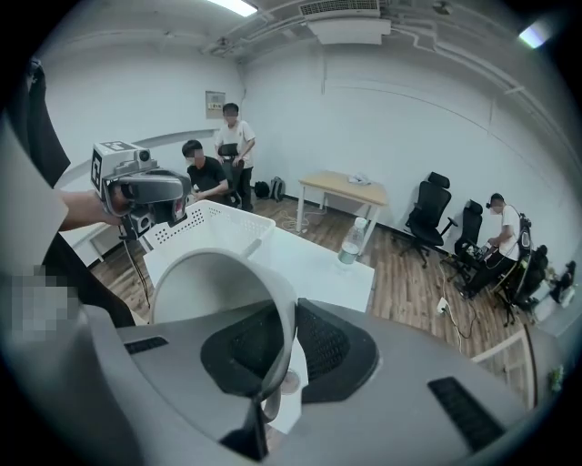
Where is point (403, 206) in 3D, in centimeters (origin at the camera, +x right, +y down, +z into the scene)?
(181.1, -43.0, 186.6)

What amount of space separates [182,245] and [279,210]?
213.4 cm

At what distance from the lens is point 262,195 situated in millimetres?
2949

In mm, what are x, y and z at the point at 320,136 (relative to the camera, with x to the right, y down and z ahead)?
(482, -1621, 2017)

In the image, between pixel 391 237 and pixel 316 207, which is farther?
pixel 316 207

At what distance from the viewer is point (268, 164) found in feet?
9.19

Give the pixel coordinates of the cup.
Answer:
(211, 281)

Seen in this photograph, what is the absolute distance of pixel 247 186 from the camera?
2104 millimetres

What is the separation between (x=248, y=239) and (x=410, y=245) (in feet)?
7.82

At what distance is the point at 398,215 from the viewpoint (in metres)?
1.97

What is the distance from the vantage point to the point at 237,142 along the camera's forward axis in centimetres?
164.1

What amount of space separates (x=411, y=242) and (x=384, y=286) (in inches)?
51.08

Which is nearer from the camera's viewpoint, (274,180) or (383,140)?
(383,140)

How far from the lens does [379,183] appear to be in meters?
1.92

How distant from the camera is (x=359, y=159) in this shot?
1906 mm

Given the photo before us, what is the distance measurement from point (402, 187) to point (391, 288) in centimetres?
153.5

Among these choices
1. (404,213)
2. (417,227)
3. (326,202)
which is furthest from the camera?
(326,202)

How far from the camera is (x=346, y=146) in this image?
1.90 meters
